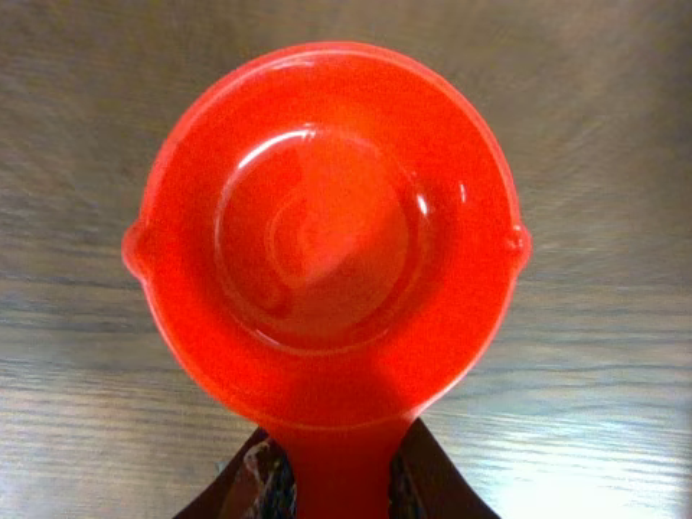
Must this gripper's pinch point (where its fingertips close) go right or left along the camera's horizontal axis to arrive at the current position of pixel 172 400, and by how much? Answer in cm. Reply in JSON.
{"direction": "left", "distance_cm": 4.6}

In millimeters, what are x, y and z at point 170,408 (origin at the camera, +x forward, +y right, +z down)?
(124, -46, 39)

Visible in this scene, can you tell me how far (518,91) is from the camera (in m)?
0.133

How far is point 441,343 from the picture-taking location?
90 millimetres

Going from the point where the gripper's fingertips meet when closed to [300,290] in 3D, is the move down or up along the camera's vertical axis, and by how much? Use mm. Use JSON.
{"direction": "up", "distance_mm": 27}

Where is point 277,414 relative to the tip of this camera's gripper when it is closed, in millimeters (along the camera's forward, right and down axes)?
(-17, -12, -8)

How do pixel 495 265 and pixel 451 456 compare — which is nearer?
pixel 495 265

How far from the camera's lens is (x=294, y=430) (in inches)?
2.99

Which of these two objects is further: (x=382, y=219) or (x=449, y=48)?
(x=449, y=48)

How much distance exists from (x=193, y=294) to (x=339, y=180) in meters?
0.039

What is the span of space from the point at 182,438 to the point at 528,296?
0.339 feet

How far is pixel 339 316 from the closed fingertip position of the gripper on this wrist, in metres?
0.023

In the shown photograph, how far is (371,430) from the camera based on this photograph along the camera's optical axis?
0.077 meters

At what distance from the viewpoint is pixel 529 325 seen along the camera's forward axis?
0.441 ft

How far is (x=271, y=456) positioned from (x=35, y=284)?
0.285 ft

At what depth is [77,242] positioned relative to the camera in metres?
0.120

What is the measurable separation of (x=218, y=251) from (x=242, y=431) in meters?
0.054

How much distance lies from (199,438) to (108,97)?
3.63 inches

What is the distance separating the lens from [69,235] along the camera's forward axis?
12.0 centimetres

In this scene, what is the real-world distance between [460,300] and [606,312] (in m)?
0.070

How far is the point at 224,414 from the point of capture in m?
0.125

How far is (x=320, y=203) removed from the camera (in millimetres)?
103

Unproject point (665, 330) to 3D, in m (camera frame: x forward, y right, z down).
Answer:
(0.139, 0.097, 0.022)

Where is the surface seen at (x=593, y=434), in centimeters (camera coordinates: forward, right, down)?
(13.7, 7.4, 5.2)
